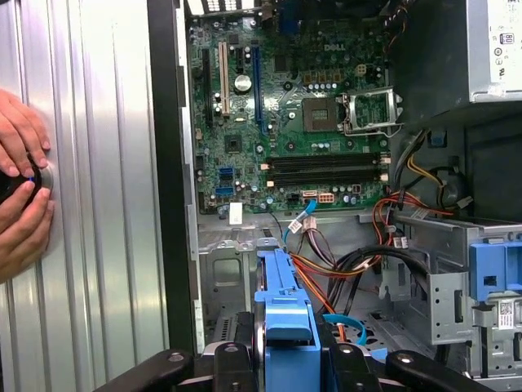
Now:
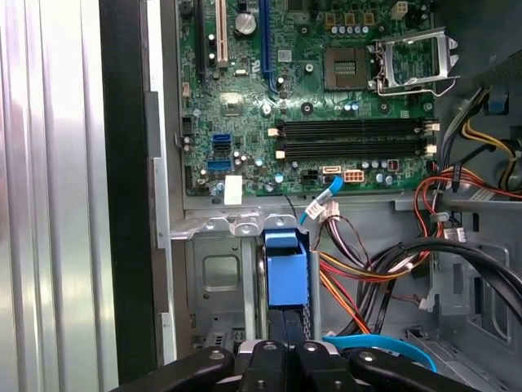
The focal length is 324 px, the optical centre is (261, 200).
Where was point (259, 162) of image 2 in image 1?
[255, 188]
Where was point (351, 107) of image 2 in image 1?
[324, 145]
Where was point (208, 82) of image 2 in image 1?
[215, 128]
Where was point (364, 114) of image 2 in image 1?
[335, 150]
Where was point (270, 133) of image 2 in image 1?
[262, 167]
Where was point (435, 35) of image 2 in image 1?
[386, 91]
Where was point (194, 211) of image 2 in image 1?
[206, 225]
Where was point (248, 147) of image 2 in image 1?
[246, 176]
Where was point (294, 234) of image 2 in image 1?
[276, 250]
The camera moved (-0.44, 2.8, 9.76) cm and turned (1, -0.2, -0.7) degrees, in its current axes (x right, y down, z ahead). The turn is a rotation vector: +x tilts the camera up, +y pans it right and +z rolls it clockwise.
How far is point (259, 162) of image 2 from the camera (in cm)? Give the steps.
Match in image 1: (255, 188)
Lens distortion: small
Without the rotation = (255, 188) rotated by (-1, 0.2, 0.7) degrees = (256, 194)
Disparity in y = 194 - 162 = 32 px
Pixels from centre = 194 - 200 = -6 px
Depth = (focal length * move down - pixels from centre * move ahead) / disparity = (324 * 2.8 - (-6) * 9.76) / 32 = (907.2 - (-58.56)) / 32 = 965.76 / 32 = 30.2 cm
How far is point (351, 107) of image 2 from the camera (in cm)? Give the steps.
Match in image 1: (324, 145)
Lens distortion: small
Without the rotation = (324, 145) rotated by (-1, 0.2, 0.7) degrees = (326, 152)
Disparity in y = 152 - 107 = 45 px
Pixels from centre = 152 - 200 = -48 px
Depth = (focal length * move down - pixels from centre * move ahead) / disparity = (324 * 2.8 - (-48) * 9.76) / 45 = (907.2 - (-468.48)) / 45 = 1375.68 / 45 = 30.6 cm
